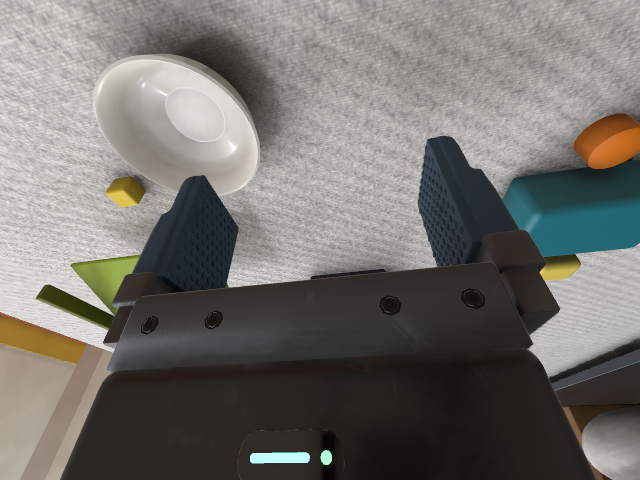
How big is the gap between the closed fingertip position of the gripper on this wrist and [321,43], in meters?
0.144

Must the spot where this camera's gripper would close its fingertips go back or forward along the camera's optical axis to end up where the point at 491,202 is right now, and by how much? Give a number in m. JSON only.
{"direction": "back", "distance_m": 0.047}

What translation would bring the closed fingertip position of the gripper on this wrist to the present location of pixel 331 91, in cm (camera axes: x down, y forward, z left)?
(-10.2, 10.2, -1.1)

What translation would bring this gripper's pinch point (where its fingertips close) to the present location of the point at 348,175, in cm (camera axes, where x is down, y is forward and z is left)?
(-4.8, 17.3, -3.3)

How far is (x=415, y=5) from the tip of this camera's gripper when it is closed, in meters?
0.162

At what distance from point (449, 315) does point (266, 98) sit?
23.6 cm

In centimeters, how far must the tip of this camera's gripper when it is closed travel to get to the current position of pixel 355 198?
20.7

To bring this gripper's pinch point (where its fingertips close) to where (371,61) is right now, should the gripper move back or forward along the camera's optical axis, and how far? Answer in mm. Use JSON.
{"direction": "forward", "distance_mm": 84}

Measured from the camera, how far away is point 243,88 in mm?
228

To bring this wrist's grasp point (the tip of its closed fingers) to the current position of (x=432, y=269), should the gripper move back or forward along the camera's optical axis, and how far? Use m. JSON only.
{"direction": "back", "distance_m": 0.063}

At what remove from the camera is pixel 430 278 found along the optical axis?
0.211 ft

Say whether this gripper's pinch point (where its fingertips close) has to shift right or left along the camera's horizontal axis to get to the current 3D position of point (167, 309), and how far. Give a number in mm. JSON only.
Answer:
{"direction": "left", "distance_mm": 39}

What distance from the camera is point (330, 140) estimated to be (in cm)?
26.7

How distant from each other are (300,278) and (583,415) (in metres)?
1.968

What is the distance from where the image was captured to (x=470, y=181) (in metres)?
0.089

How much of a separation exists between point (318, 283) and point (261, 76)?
21.4cm

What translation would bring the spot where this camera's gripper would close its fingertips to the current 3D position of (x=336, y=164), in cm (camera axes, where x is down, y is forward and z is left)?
(-5.7, 16.1, -1.9)

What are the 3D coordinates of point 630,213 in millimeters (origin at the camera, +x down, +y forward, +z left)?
(-26, 267, -303)

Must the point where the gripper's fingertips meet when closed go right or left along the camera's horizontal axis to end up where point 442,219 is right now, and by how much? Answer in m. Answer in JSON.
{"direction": "right", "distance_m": 0.045}

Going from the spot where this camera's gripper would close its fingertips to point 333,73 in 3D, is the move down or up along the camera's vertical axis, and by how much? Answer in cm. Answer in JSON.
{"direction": "up", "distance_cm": 11.0}
